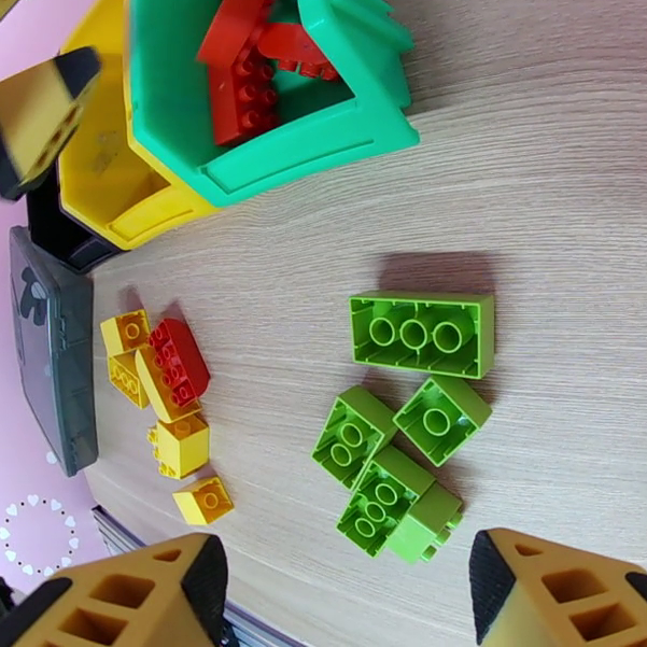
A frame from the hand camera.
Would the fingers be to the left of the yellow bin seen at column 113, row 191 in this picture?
No

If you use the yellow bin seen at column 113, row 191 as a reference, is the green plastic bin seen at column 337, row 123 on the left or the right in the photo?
Right

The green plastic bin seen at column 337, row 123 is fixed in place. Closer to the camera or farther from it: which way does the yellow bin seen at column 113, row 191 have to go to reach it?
Closer

